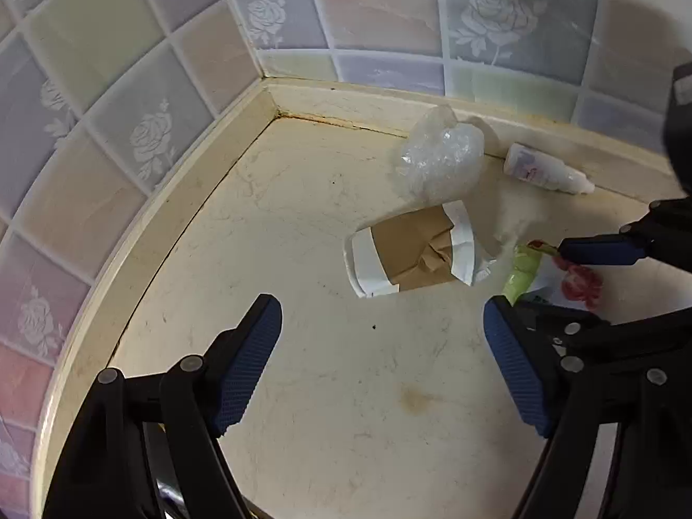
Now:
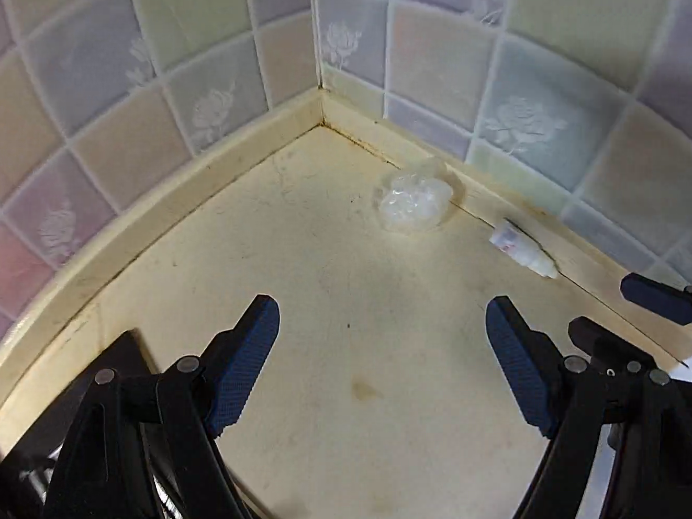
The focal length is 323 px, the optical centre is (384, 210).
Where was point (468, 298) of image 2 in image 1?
[504, 247]
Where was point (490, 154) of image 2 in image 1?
[471, 73]
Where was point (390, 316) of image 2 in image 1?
[420, 299]
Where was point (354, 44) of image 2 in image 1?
[281, 14]
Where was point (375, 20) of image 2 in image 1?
out of view
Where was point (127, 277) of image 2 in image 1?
[124, 349]
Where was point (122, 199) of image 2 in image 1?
[90, 267]
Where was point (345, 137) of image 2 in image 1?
[307, 120]
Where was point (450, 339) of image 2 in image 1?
hidden
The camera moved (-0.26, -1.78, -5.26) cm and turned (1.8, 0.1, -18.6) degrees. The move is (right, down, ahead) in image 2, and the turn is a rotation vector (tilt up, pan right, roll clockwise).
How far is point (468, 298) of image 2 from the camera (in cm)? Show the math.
Match in image 1: (504, 247)
Lens distortion: too large to triangulate
Estimated depth ≈ 26.7 cm
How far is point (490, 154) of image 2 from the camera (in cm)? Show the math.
Match in image 1: (471, 73)
Lens distortion: too large to triangulate
Estimated depth ≈ 26.2 cm
